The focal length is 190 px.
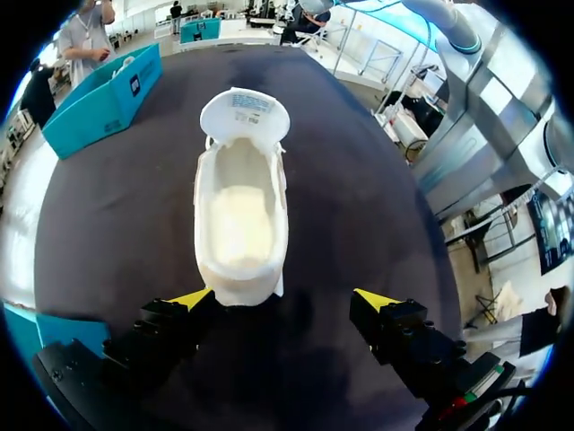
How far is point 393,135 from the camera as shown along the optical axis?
1.726 m

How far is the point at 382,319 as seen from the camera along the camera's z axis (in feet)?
0.224

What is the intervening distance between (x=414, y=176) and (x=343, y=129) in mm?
208

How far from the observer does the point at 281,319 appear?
0.691 feet

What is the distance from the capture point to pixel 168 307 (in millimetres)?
66

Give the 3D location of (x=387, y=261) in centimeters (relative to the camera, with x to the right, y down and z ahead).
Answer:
(16.2, 6.7, 26.7)

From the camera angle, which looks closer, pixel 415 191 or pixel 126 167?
pixel 126 167

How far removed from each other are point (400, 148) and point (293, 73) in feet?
5.772

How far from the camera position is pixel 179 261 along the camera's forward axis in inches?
8.45

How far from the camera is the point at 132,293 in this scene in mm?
181

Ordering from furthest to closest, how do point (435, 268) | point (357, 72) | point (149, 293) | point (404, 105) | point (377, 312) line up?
1. point (357, 72)
2. point (404, 105)
3. point (435, 268)
4. point (149, 293)
5. point (377, 312)

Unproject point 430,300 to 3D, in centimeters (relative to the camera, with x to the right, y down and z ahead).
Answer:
(27.1, 15.0, 25.2)

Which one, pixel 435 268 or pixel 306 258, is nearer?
pixel 306 258

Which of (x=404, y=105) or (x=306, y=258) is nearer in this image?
(x=306, y=258)

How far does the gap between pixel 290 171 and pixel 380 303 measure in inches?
10.14

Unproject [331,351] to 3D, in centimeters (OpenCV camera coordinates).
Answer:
(6.0, 17.3, 20.1)

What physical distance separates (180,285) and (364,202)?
0.308 meters

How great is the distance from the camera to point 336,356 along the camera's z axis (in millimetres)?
198

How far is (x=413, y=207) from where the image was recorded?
12.91 inches

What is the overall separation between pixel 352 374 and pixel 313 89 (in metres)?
0.655

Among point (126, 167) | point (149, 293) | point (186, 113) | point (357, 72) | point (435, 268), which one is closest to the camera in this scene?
point (149, 293)

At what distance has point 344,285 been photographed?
0.791ft

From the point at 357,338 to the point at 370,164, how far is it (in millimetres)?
318
